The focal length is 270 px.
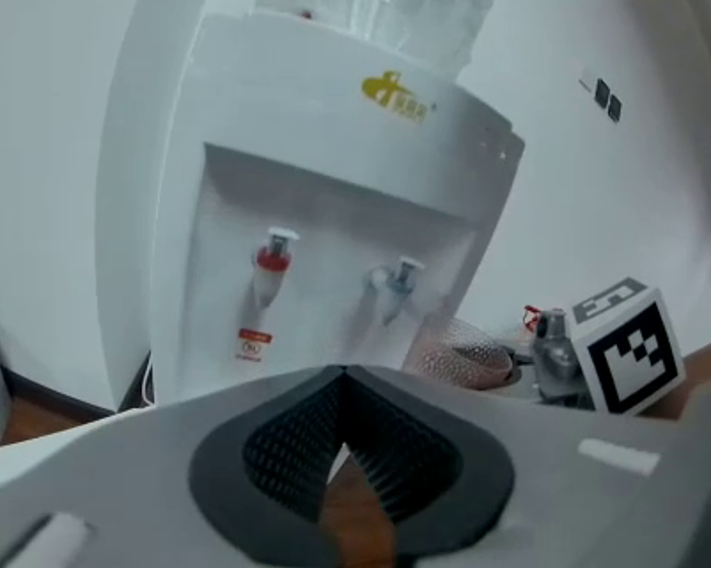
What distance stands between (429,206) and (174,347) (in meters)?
0.259

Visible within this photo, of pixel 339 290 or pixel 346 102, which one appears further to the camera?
pixel 339 290

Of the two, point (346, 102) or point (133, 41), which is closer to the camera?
point (346, 102)

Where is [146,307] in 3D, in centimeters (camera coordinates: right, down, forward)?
(-53.7, 8.1, 58.2)

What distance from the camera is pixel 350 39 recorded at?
139 mm

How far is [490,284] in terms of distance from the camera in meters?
0.875

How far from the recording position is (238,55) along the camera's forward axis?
12.5cm

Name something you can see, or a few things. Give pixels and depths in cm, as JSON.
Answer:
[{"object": "red tap", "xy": [272, 256], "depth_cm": 18.3}]

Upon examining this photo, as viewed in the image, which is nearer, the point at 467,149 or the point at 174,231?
the point at 174,231

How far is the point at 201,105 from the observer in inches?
5.28

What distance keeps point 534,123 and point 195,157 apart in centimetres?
96.5

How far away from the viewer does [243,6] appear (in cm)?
35.6

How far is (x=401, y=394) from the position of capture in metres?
0.091

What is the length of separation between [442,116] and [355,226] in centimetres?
11.7

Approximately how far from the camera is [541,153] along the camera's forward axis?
0.736 m

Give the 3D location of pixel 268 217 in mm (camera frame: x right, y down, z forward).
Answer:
(-70, -53, 203)

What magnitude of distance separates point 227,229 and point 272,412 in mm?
164

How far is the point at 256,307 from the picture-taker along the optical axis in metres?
0.246
